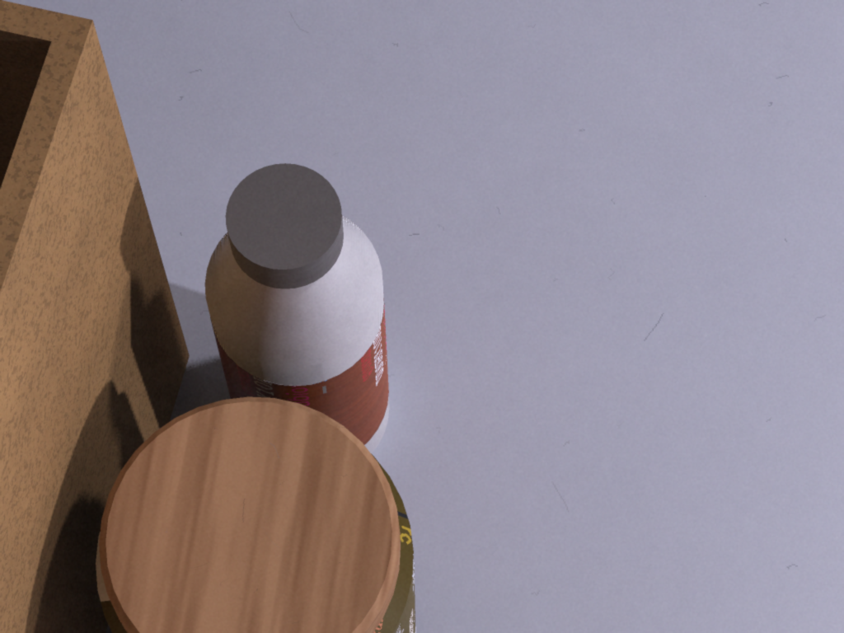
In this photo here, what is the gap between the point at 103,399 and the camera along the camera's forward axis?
60.6 centimetres

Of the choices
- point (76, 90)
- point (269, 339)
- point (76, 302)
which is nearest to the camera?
point (76, 90)

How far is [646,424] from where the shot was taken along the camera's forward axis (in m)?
0.705

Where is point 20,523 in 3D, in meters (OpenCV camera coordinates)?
(-0.100, 0.051, 0.547)

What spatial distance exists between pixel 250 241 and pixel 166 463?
0.204 ft

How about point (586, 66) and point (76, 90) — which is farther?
point (586, 66)

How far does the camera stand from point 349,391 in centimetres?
63.4

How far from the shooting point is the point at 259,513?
1.866 feet

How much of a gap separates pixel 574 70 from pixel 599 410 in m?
0.123

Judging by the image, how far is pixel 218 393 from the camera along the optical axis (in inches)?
27.91

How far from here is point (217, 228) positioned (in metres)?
0.730

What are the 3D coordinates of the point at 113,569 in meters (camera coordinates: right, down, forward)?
(-0.079, 0.065, 0.563)

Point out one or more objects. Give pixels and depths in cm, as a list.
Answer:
- bottle (300, 301): 58.3 cm

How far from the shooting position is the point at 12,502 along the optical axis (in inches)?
21.06

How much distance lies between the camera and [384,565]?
0.564 meters

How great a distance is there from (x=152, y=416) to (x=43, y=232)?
17.7 centimetres

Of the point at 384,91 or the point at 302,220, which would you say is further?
the point at 384,91
